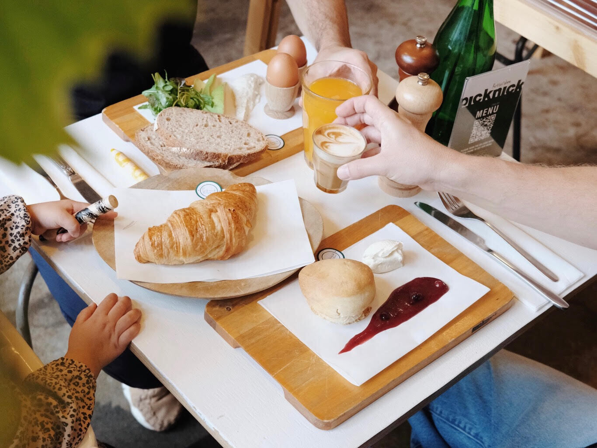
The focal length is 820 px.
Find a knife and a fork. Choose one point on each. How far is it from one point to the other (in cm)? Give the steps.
Knife: at (491, 252), depth ≈ 89.3 cm
Fork: at (467, 213), depth ≈ 93.6 cm
Difference across the image ≈ 4.6 cm
Depth difference = 93.6 − 89.3 = 4.3 cm
Total distance = √(difference across the image² + depth difference²) = √(4.6² + 4.3²) = 6.3 cm
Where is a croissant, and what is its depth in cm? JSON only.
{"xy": [202, 229], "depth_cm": 82.4}
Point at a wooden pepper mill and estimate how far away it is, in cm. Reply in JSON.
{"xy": [418, 113], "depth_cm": 90.3}
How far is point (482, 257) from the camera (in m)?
0.895
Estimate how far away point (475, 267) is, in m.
0.872
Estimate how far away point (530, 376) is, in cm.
91.5
